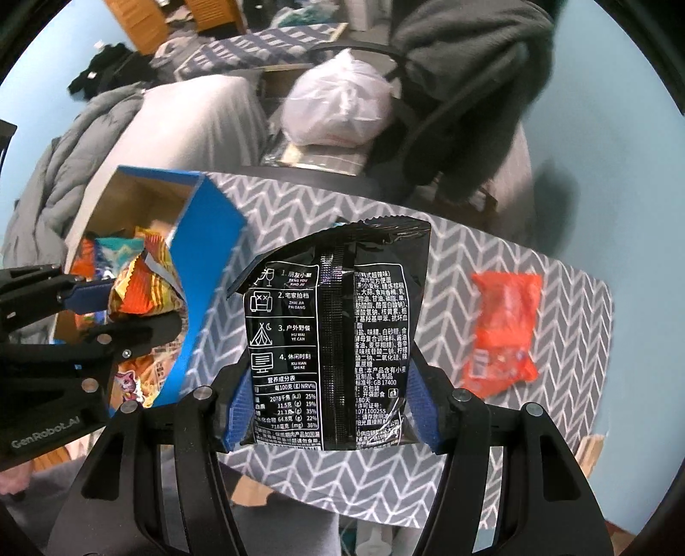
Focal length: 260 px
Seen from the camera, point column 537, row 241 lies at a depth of 0.503 metres.
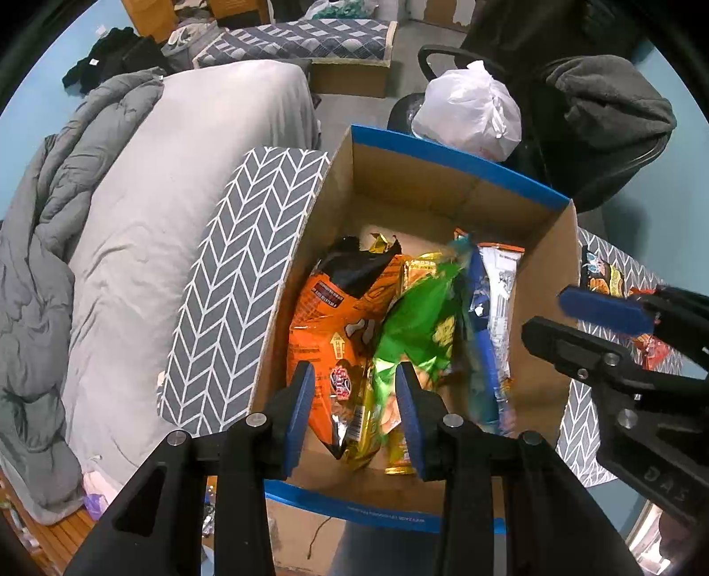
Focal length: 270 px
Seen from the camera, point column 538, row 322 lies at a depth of 0.097 metres.
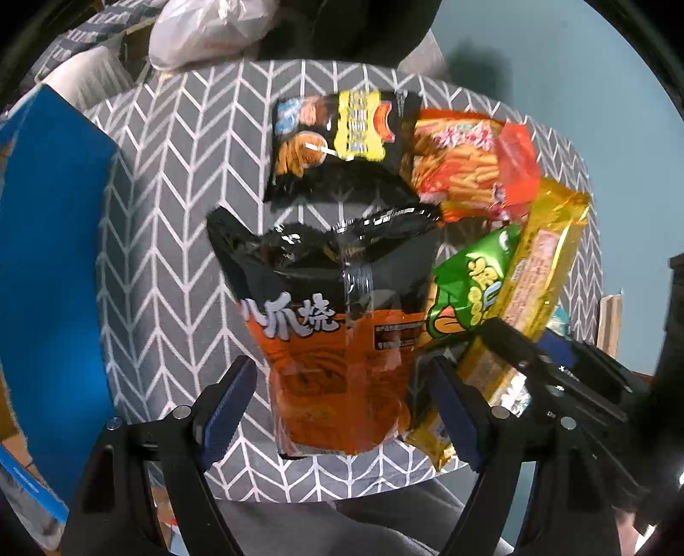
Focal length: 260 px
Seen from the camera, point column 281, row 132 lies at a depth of 0.143 metres.
